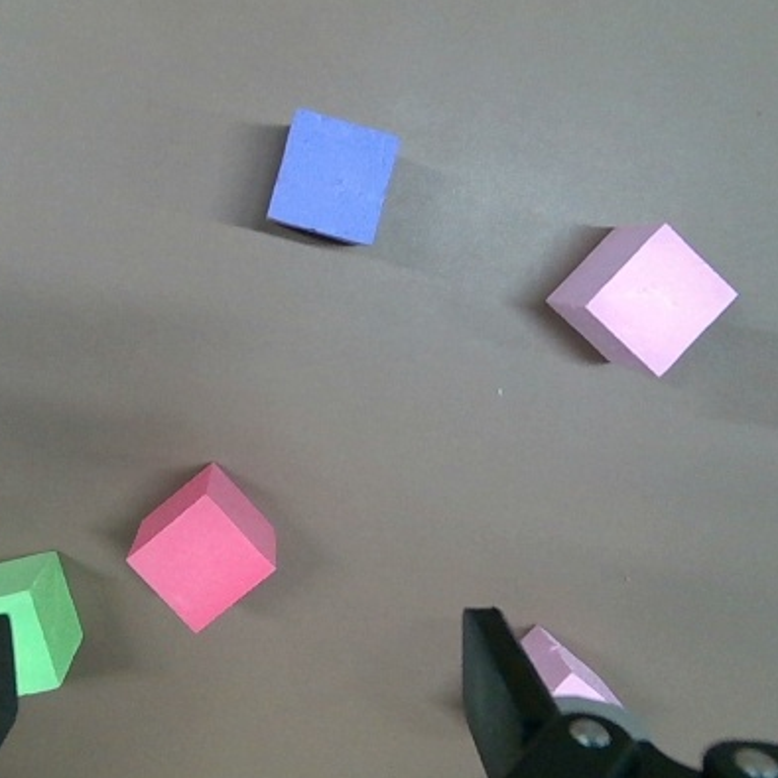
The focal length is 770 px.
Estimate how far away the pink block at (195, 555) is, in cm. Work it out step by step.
Actual size ≈ 7.5 cm
Endpoints: (155, 591), (253, 506)
Apparent size = √((253 − 155)² + (591 − 506)²) = 130 px
Distance = focal length × actual size ÷ apparent size = 770 × 7.5 ÷ 130 = 44.4 cm
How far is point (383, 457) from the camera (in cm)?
47.9
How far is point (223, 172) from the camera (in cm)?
45.5
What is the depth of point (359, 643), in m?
0.493
